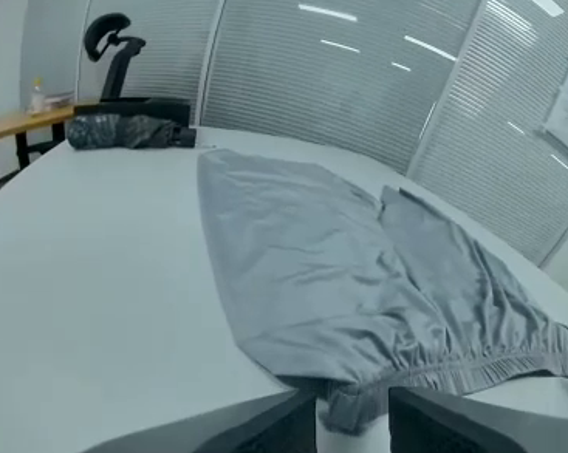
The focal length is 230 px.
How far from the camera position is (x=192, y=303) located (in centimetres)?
15.3

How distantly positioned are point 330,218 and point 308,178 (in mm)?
164

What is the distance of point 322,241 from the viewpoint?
0.24 metres

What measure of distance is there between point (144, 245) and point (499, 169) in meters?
1.36

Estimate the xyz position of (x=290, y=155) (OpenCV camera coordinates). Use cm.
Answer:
(1.2, -17.9, 60.1)

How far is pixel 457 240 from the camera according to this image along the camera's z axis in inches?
12.86

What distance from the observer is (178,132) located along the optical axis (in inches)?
19.18

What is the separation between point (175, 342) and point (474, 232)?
23.65 inches

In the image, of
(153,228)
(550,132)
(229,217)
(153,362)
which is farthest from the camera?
(550,132)

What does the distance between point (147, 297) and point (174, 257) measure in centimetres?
4.5

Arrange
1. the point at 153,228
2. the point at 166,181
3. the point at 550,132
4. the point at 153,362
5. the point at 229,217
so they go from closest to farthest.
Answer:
1. the point at 153,362
2. the point at 153,228
3. the point at 229,217
4. the point at 166,181
5. the point at 550,132

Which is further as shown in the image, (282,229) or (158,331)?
(282,229)

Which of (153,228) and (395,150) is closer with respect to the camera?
(153,228)

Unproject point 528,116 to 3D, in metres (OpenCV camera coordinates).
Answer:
(1.084, -0.612, 0.709)

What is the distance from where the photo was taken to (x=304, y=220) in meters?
0.28

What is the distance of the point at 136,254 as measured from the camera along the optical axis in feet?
0.62

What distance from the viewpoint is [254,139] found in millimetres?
694

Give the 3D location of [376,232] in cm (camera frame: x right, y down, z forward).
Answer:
(12.1, 0.5, 29.2)

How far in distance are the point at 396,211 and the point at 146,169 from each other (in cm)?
41.6

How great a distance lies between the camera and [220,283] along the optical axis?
174 millimetres

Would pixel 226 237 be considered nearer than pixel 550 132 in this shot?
Yes

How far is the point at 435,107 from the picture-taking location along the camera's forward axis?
872 millimetres
